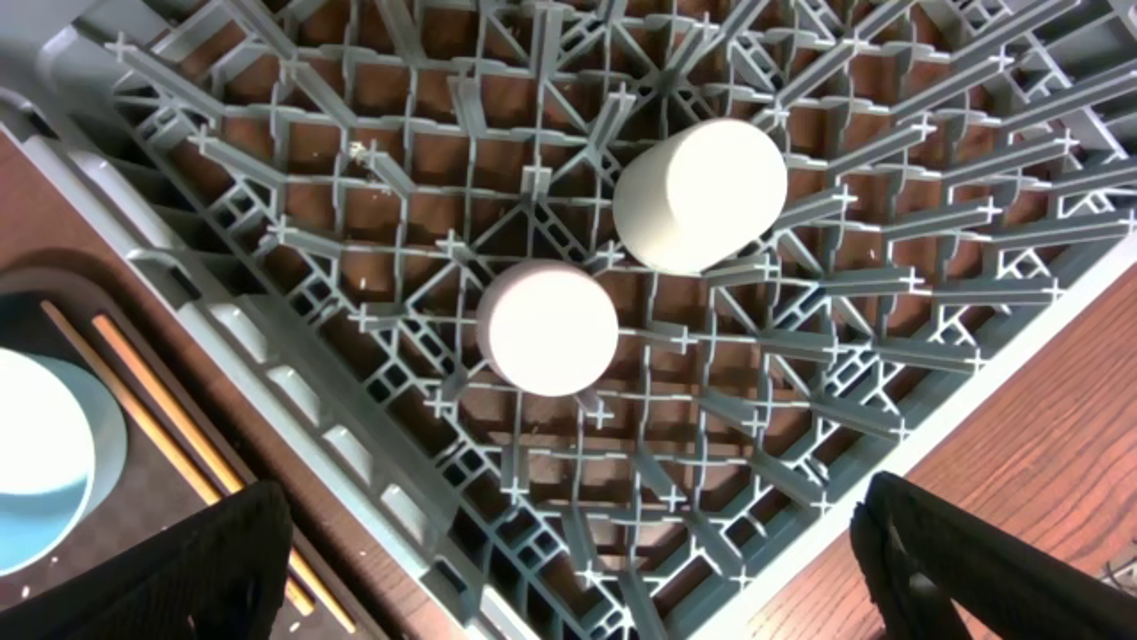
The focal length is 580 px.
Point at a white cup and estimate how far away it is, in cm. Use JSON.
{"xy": [700, 189], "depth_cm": 25.7}
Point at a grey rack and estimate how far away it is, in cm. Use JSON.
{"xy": [125, 109], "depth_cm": 32.7}
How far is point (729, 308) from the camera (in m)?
0.354
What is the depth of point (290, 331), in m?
0.315
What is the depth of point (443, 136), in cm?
34.8
